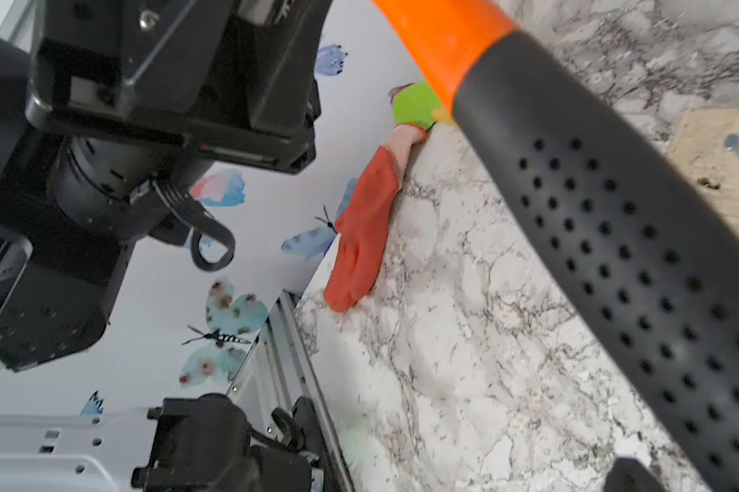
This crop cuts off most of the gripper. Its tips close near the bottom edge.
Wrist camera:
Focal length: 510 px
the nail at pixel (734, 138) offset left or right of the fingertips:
12cm to the right
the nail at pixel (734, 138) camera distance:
21cm
